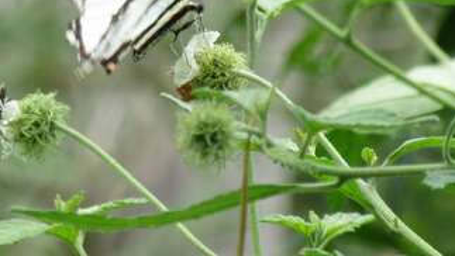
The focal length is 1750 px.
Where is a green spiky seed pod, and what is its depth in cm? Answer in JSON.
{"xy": [35, 125], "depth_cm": 36.9}
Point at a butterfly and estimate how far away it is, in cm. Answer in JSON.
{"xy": [131, 3], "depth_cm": 38.9}
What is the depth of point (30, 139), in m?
0.368
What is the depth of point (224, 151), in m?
0.335
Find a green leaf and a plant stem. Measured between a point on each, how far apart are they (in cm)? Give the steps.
Green leaf: at (169, 215), depth ≈ 32.3 cm
Plant stem: at (396, 72), depth ≈ 45.0 cm
Offset across the image ≈ 6.1 cm
Depth offset = 45.0 - 32.3 = 12.7 cm
Total distance = √(offset across the image² + depth offset²) = √(6.1² + 12.7²) = 14.1 cm
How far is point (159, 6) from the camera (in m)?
0.381
